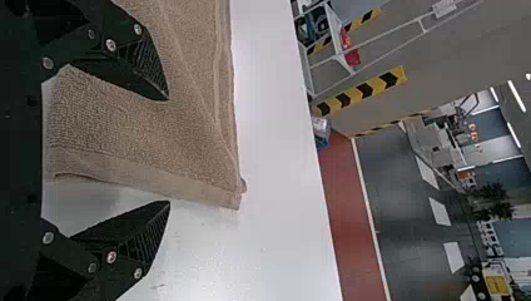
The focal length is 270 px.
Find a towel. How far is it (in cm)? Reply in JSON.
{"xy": [128, 141], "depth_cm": 19.8}
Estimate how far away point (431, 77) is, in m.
2.018
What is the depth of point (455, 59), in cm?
185.6
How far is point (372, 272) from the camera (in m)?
2.404
